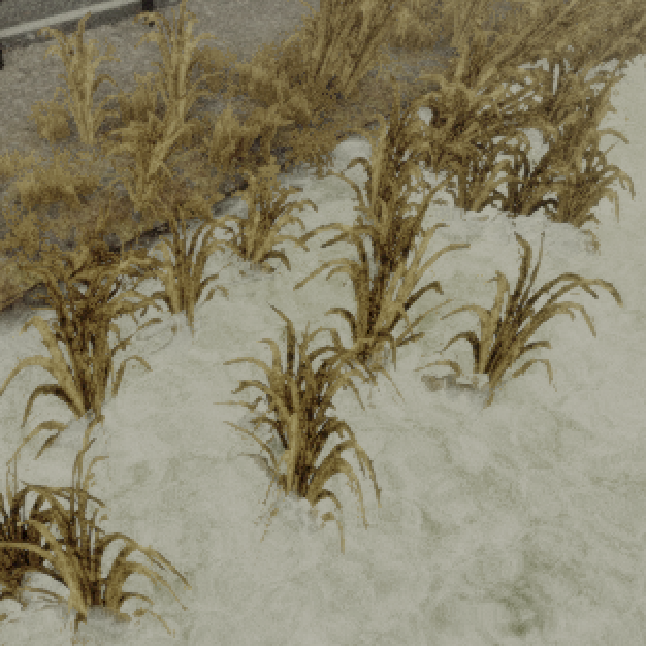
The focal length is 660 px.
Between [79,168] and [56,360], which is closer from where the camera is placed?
[56,360]

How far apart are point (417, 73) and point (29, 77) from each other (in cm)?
451

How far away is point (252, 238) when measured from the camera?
528 cm

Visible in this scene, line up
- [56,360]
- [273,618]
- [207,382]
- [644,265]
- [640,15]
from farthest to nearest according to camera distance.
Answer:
1. [640,15]
2. [644,265]
3. [207,382]
4. [273,618]
5. [56,360]

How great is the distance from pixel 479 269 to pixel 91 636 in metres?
4.67

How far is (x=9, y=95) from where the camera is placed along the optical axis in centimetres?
631

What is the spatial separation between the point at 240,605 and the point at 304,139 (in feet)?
13.7

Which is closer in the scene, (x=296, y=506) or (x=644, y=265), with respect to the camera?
(x=296, y=506)

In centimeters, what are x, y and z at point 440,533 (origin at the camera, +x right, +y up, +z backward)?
(74, -137, -480)

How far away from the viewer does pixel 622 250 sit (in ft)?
23.5

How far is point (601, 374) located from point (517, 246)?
4.64 feet

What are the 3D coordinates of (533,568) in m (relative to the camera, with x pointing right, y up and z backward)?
(1.31, -1.54, -4.75)

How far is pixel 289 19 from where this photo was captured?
8.34 meters

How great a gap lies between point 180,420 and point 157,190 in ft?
6.37

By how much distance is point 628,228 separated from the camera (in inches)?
293

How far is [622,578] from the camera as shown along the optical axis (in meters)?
4.81

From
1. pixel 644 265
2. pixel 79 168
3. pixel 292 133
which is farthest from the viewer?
pixel 644 265

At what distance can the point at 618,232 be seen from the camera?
7380 millimetres

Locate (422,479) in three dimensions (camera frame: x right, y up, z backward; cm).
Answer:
(66, -108, -505)

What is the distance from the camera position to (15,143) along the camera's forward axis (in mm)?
5781

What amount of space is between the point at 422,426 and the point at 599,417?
143cm

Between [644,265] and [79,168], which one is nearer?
[79,168]

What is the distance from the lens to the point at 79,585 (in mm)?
3254
